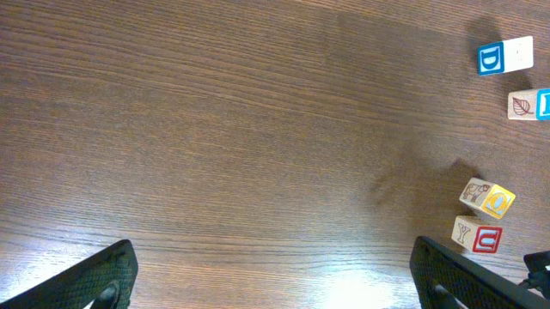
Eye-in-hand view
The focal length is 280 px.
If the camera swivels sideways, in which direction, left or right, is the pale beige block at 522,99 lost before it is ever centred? Left.
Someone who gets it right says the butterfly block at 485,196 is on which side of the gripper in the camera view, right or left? Right.
